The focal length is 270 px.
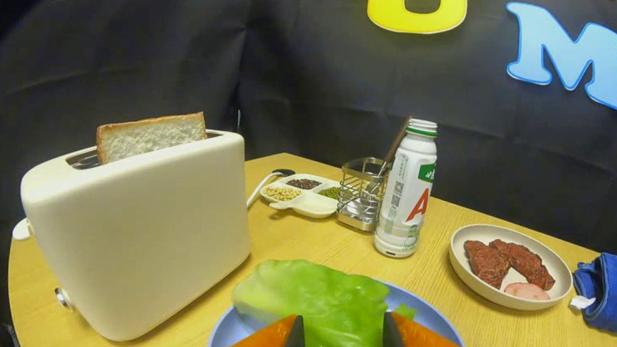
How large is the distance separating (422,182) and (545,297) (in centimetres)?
24.5

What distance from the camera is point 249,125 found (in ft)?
2.956

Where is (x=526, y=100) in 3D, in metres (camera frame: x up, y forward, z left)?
(0.213, 0.426, -0.473)

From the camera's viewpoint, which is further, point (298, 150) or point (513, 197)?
point (298, 150)

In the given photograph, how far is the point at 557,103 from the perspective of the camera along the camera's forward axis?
377mm

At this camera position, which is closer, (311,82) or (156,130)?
(156,130)

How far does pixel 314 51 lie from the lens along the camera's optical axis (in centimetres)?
70.7

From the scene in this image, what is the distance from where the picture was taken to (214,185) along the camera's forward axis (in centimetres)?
23.3

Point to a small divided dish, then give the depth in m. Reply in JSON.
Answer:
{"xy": [301, 198], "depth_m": 0.474}

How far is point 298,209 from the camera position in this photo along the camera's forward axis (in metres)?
0.443

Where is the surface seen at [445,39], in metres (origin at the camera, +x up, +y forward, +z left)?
(0.391, 0.507, -0.311)

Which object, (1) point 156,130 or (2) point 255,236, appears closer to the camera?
(1) point 156,130

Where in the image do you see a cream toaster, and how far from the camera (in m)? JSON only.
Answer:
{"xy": [135, 241], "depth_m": 0.164}

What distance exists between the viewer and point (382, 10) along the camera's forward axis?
575 millimetres

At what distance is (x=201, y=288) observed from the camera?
236mm

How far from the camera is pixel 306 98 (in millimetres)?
752

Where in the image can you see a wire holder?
(362, 192)

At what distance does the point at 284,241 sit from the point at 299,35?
2.297 feet

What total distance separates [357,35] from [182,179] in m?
0.654

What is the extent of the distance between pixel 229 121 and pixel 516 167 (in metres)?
0.879

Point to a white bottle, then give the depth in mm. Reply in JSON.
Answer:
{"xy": [406, 188], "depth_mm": 306}
